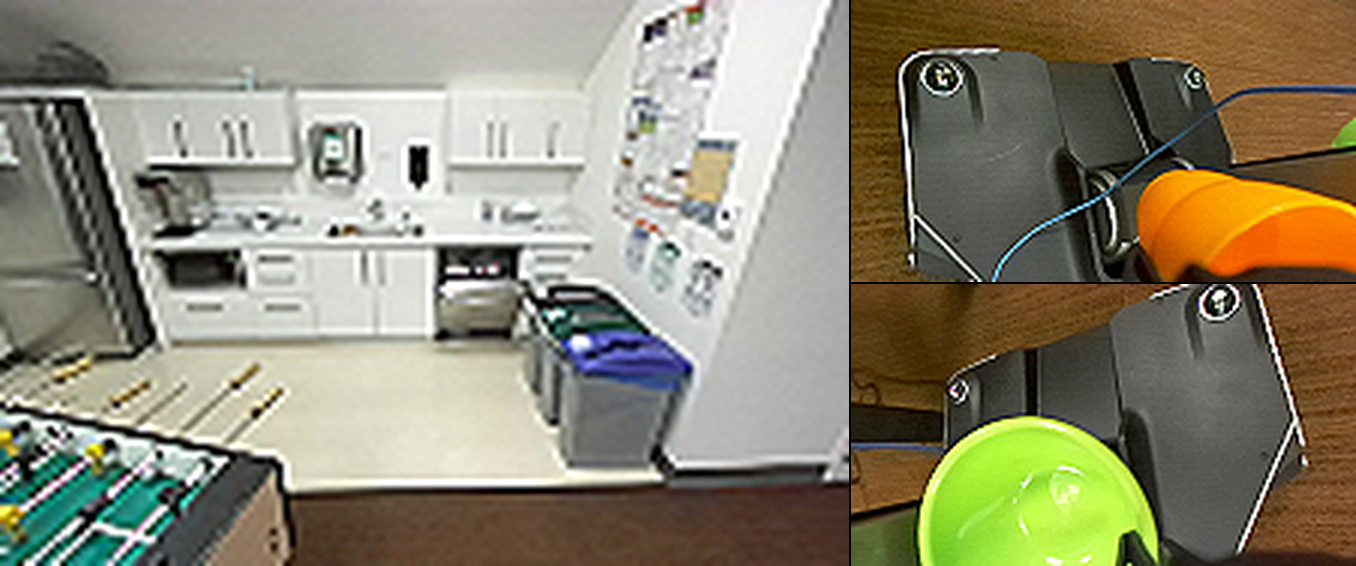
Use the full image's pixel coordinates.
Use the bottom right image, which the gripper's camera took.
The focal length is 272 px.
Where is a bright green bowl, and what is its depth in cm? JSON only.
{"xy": [1036, 498], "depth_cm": 16.8}
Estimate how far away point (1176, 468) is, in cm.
38.7
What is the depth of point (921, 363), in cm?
101.8
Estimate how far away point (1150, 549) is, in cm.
14.2
